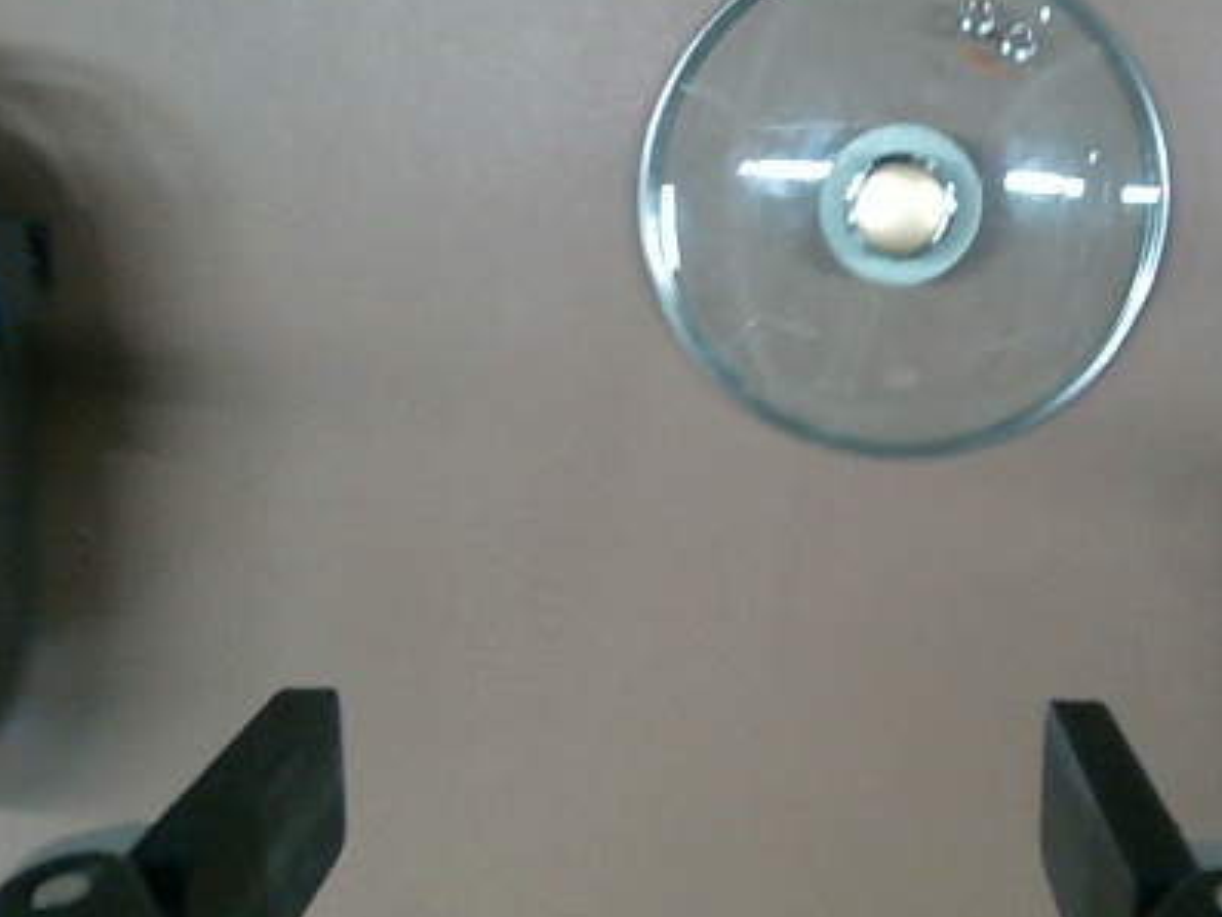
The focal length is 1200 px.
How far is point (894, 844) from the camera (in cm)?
60.0
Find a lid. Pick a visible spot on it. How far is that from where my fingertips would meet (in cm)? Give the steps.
Where the fingertips would meet: pixel (695, 765), depth ~ 16.4 cm
Lid: pixel (906, 180), depth ~ 53.5 cm
Ahead = object depth - fingertip depth = 53.5 - 16.4 = 37.1 cm
Right of the fingertips ~ 7.1 cm
Down from the fingertips ~ -12.3 cm
Total distance = sqrt(ahead**2 + right**2 + down**2) = sqrt(37.1**2 + 7.1**2 + (-12.3)**2) = 39.7 cm
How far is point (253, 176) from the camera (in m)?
0.58
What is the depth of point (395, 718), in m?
0.62
